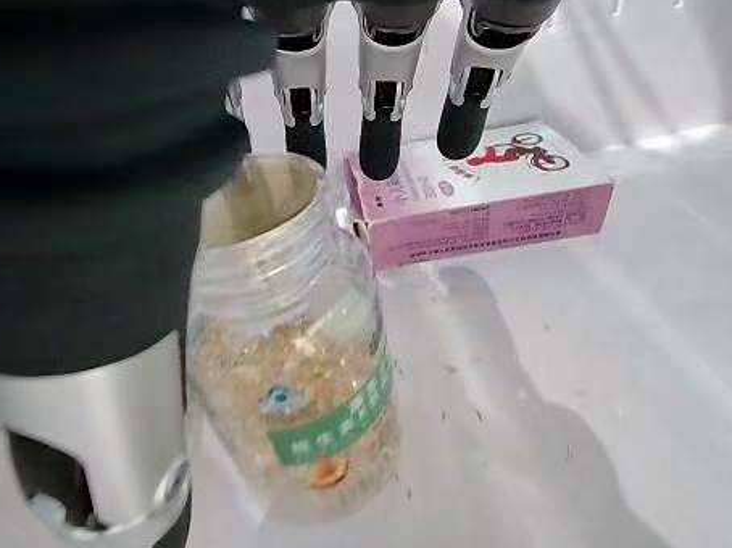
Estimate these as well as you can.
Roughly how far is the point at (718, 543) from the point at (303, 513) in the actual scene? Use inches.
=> Approximately 4.3 in.
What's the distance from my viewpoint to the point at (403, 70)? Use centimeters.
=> Approximately 13.1 cm.
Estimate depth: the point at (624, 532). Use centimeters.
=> Approximately 13.5 cm.
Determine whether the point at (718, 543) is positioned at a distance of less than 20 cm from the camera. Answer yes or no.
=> Yes.
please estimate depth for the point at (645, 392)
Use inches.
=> Approximately 6.6 in.
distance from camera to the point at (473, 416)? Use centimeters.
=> Approximately 16.7 cm.
